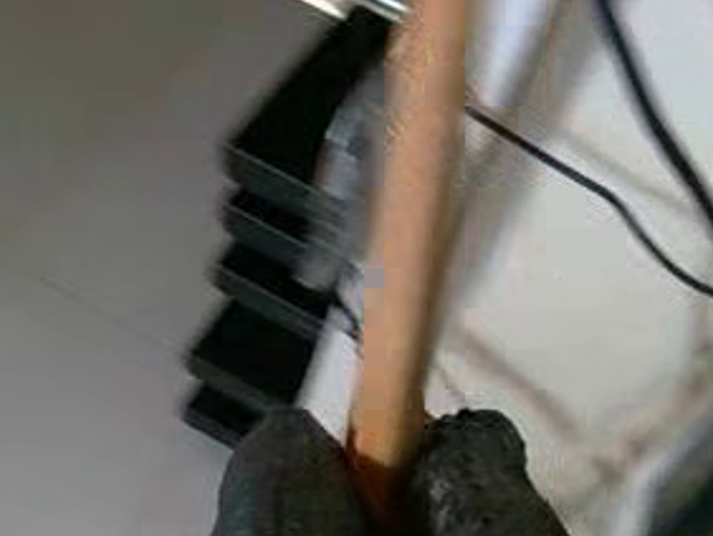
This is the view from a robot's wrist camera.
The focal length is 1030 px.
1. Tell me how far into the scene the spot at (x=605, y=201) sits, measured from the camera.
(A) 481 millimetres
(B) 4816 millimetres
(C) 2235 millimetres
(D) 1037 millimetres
A
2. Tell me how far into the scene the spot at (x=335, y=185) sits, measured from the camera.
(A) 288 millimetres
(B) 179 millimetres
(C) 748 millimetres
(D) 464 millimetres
D
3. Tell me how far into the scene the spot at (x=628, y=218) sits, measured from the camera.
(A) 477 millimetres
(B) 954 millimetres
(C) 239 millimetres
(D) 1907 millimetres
A
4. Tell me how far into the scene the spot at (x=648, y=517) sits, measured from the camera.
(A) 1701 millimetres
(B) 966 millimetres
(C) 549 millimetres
C
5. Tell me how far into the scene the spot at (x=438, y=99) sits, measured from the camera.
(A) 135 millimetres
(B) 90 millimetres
B
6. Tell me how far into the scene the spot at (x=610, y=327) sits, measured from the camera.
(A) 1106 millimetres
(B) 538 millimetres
B
